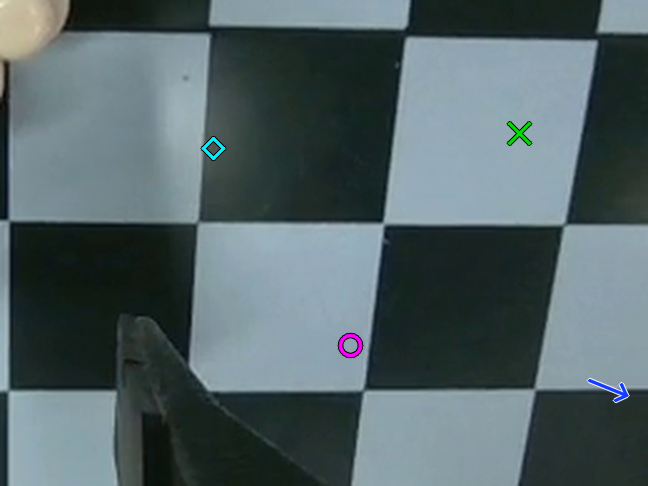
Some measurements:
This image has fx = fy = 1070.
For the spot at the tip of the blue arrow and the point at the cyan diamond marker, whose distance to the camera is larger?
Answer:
The spot at the tip of the blue arrow.
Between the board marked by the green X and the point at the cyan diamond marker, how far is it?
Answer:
51 mm.
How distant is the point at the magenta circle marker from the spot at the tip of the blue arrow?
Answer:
53 mm.
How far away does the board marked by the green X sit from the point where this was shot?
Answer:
188 mm.
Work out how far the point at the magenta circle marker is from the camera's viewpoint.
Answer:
195 mm.
